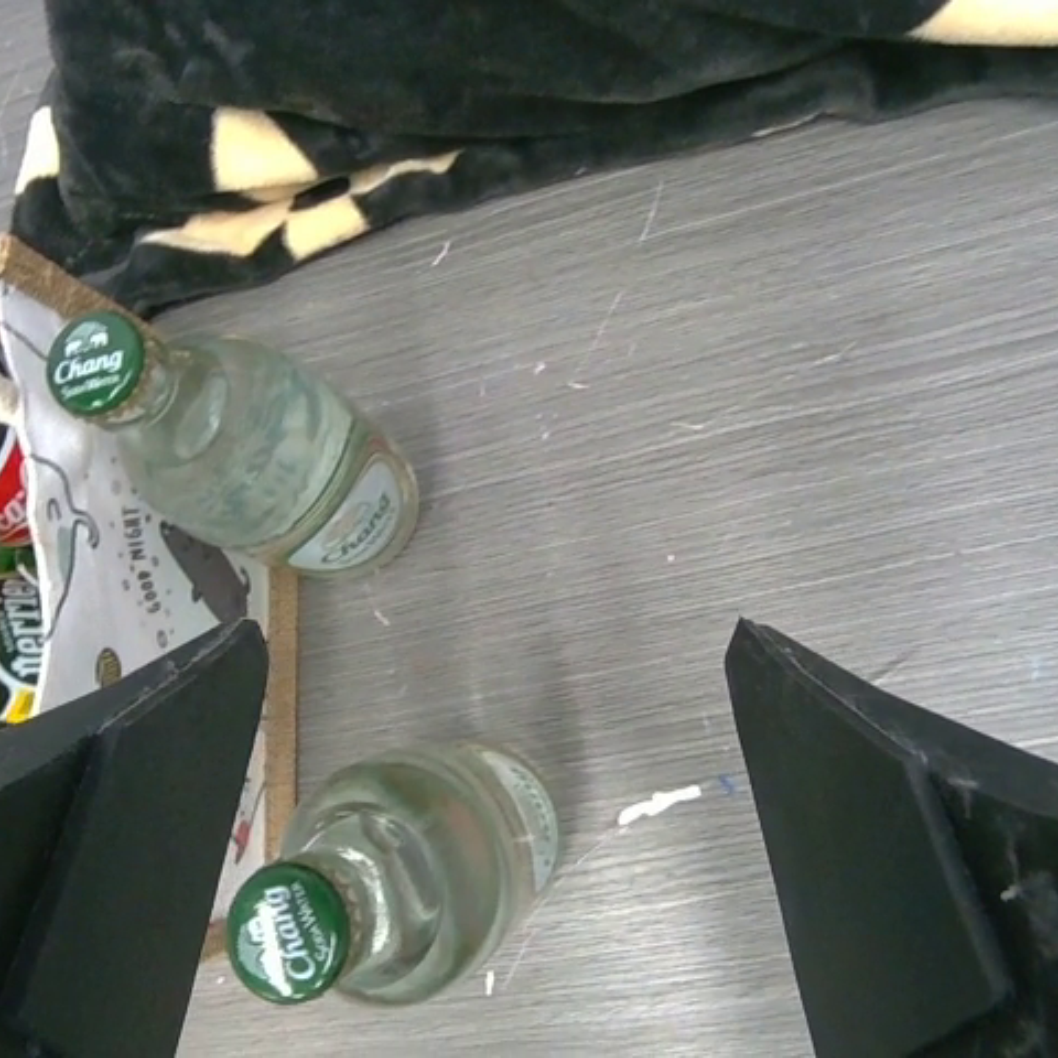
How wide is the green cap at <285, 926> where the fingers would close on it in inches?
About 1.0 inches across.

Judging from the image, how far is the bottle at <422, 849> from the red label at <5, 483> in inches?
Somewhere around 6.1 inches.

The red label at <5, 483> or the green cap at <285, 926>: which one is nearer the camera?
It looks like the green cap is nearer.

